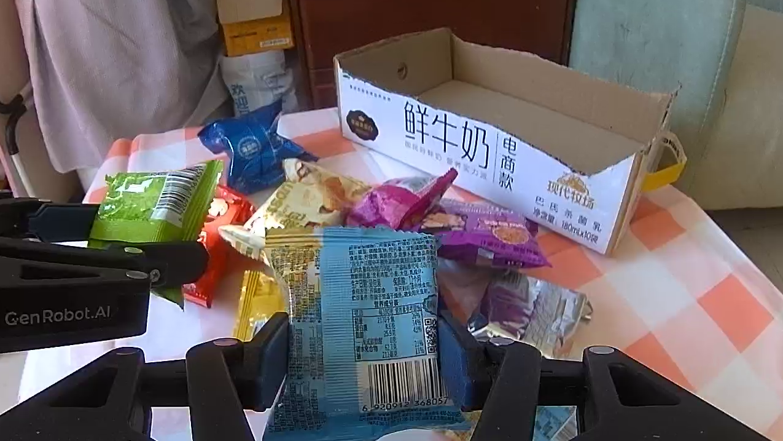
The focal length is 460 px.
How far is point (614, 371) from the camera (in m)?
0.077
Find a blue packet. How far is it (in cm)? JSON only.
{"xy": [252, 139], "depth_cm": 37.3}
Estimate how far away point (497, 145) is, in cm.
32.4
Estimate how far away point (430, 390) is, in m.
0.121
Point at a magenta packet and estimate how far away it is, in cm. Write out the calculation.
Pixel: (480, 234)
Endpoints: (421, 226), (536, 240)
Apparent span = sqrt((536 - 421)^2 + (240 - 226)^2) = 116 px
True span ≈ 7.1 cm
Distance from the camera = focal length * true span / apparent span = 460 * 7.1 / 116 = 28.2 cm
